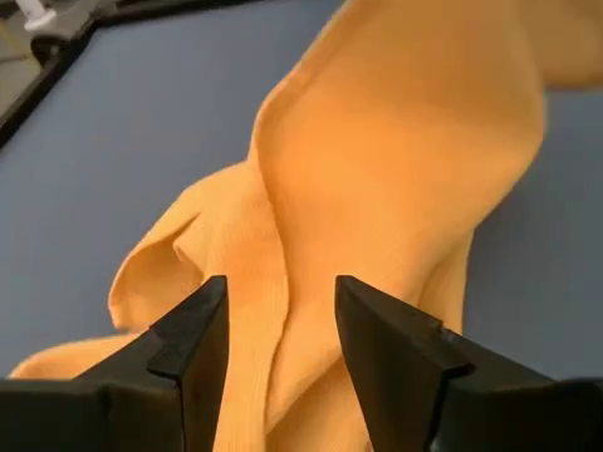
### what's the in-plane offset to the cloth @ column 398, row 129 from the tool tip's line
Right: 6.9 cm, up: 3.3 cm.

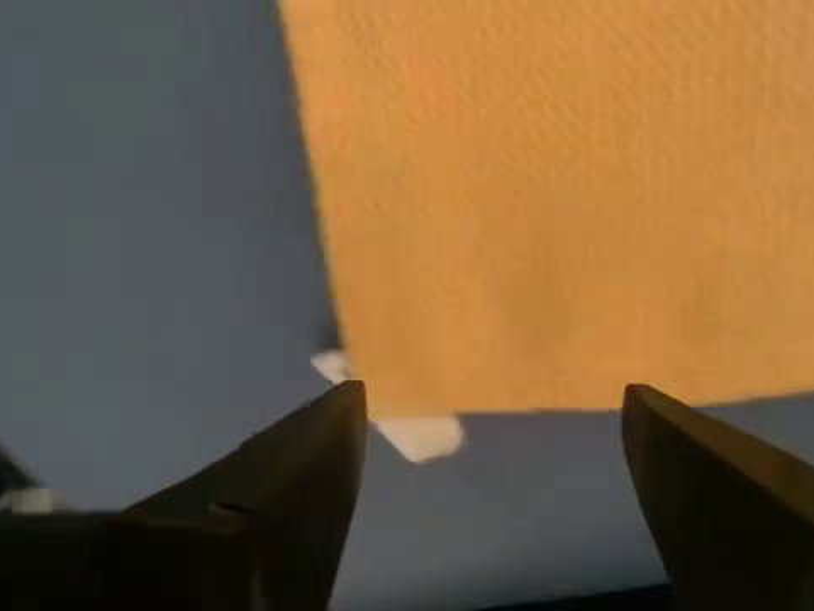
### what's the in-plane offset to the soft orange-yellow towel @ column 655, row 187 from the tool tip's line
Right: 3.9 cm, up: 3.7 cm.

